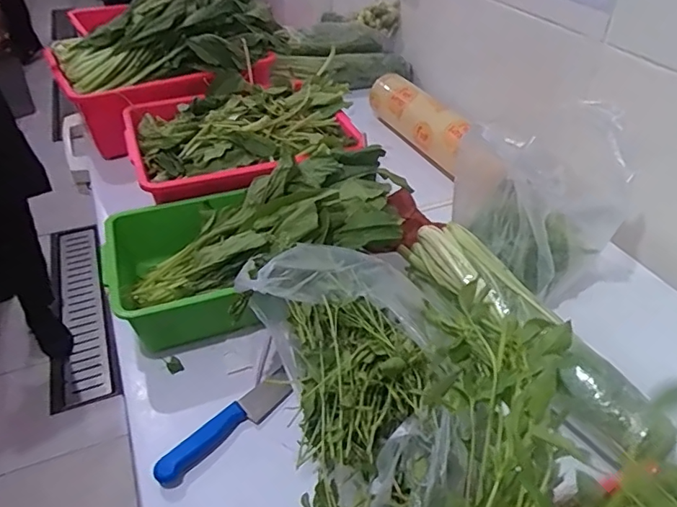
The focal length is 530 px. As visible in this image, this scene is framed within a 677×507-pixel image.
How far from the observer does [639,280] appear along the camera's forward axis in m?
0.839

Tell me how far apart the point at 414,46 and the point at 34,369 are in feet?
5.207

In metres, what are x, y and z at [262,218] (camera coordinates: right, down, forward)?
(-0.104, -0.048, 0.724)

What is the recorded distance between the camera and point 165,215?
813mm

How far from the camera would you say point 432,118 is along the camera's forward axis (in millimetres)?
1054

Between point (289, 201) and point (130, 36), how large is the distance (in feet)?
1.999

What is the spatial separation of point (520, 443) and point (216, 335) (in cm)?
52.8

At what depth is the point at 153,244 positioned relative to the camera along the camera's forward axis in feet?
2.689

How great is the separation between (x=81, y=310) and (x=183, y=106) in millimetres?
1215

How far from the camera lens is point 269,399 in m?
0.658

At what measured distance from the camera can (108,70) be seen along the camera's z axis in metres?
1.094

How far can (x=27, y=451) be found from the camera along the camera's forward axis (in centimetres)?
148.7

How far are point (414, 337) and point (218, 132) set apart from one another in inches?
23.50

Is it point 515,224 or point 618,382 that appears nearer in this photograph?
point 618,382

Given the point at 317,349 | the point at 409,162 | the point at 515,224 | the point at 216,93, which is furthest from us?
the point at 409,162

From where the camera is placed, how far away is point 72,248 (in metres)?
2.176

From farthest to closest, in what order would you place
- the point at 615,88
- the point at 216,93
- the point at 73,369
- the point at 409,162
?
1. the point at 73,369
2. the point at 409,162
3. the point at 216,93
4. the point at 615,88

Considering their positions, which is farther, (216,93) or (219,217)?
(216,93)

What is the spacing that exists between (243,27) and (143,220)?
1.763ft

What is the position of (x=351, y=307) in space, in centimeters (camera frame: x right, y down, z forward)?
(1.3, 5.5, 53.9)

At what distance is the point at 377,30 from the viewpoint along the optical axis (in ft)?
4.622

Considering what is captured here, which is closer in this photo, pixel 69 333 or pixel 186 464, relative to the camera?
pixel 186 464

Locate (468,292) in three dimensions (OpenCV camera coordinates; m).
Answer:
(0.085, 0.026, 0.342)
